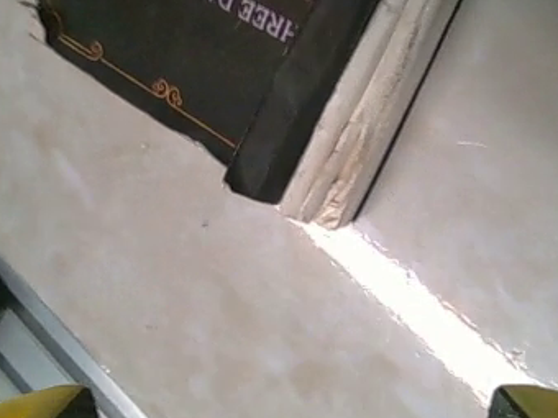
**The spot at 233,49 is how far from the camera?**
~19.4 centimeters

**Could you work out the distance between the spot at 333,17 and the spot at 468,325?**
~10.0 centimeters

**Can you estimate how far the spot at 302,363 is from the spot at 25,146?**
~14.4 centimeters

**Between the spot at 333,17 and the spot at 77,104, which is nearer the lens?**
the spot at 333,17

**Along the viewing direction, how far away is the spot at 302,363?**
~22.4 centimeters

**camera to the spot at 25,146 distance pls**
~26.6 centimeters

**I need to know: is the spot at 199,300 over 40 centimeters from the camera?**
no

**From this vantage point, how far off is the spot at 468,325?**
~19.6 centimeters

